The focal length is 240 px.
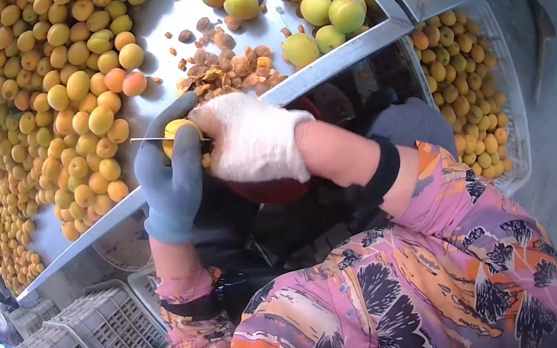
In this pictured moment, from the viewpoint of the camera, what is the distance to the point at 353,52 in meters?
0.244

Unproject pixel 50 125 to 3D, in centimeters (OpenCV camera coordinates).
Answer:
(-46.2, -9.0, 31.8)

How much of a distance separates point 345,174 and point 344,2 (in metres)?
0.199

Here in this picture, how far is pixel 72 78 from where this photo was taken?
0.267 meters

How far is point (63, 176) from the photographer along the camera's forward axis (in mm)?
320

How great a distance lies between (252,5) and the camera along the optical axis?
0.853 feet

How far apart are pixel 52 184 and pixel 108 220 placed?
21.4cm

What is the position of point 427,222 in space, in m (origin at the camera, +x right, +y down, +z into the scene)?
(0.143, 0.048, 0.197)

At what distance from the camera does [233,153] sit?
18.6cm

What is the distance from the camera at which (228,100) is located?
19.4 centimetres

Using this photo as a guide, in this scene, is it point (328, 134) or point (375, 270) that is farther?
point (375, 270)

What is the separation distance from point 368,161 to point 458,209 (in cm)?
10.9

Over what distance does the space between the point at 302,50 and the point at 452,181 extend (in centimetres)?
22.0

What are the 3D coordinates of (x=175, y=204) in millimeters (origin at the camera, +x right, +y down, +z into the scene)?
(-96, 30, 210)

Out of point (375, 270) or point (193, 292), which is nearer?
point (375, 270)

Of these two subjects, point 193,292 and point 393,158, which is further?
point 193,292

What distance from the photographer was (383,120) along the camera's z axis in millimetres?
298

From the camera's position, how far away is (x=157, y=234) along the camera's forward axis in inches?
8.98

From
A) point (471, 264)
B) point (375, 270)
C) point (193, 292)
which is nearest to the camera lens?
point (471, 264)

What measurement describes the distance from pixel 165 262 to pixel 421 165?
279mm

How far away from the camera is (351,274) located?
0.733 ft

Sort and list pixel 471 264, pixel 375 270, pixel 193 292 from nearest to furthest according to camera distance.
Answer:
pixel 471 264 → pixel 375 270 → pixel 193 292

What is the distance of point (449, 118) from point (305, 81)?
42.4cm
